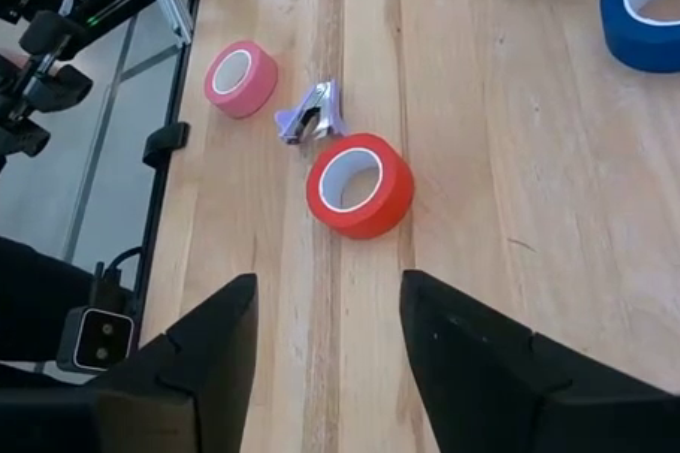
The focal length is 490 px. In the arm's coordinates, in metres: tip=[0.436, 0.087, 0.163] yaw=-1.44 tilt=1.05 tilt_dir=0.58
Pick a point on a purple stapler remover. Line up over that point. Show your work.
Purple stapler remover: at (310, 111)
Going straight down, the gripper lands at: (516, 394)
Gap right in the picture ≈ -0.087 m
Gap up in the picture ≈ 0.195 m
Picture right, in the arm's axes = (cos(yaw), sin(yaw)) = (cos(-1.44), sin(-1.44)) = (0.130, -0.991)
Picture up, in the arm's axes = (-sin(yaw), cos(yaw)) = (0.991, 0.130)
Move = gap right * picture right + gap up * picture up = -0.087 * (0.130, -0.991) + 0.195 * (0.991, 0.130) = (0.182, 0.112) m
Goal = tip + move = (0.436, 0.087) + (0.182, 0.112) = (0.618, 0.199) m
Length of the move = sqrt(0.182^2 + 0.112^2) = 0.214 m
Lined up before moving (within 0.02 m)? 0.214 >= 0.02, so no
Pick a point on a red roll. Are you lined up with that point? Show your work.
Red roll: at (360, 183)
Going straight down, the gripper lands at: (516, 394)
Gap right in the picture ≈ -0.057 m
Gap up in the picture ≈ 0.127 m
Picture right, in the arm's axes = (cos(yaw), sin(yaw)) = (cos(-1.44), sin(-1.44)) = (0.130, -0.991)
Picture up, in the arm's axes = (-sin(yaw), cos(yaw)) = (0.991, 0.130)
Move = gap right * picture right + gap up * picture up = -0.057 * (0.130, -0.991) + 0.127 * (0.991, 0.130) = (0.118, 0.073) m
Goal = tip + move = (0.436, 0.087) + (0.118, 0.073) = (0.554, 0.160) m
Length of the move = sqrt(0.118^2 + 0.073^2) = 0.139 m
Lined up (within 0.02 m)? 0.139 >= 0.02, so no
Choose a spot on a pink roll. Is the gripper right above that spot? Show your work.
Pink roll: at (242, 78)
Going straight down, the gripper lands at: (516, 394)
Gap right in the picture ≈ -0.144 m
Gap up in the picture ≈ 0.254 m
Picture right, in the arm's axes = (cos(yaw), sin(yaw)) = (cos(-1.44), sin(-1.44)) = (0.130, -0.991)
Picture up, in the arm's axes = (-sin(yaw), cos(yaw)) = (0.991, 0.130)
Move = gap right * picture right + gap up * picture up = -0.144 * (0.130, -0.991) + 0.254 * (0.991, 0.130) = (0.233, 0.176) m
Goal = tip + move = (0.436, 0.087) + (0.233, 0.176) = (0.669, 0.263) m
Length of the move = sqrt(0.233^2 + 0.176^2) = 0.292 m
Lined up (within 0.02 m)? 0.292 >= 0.02, so no
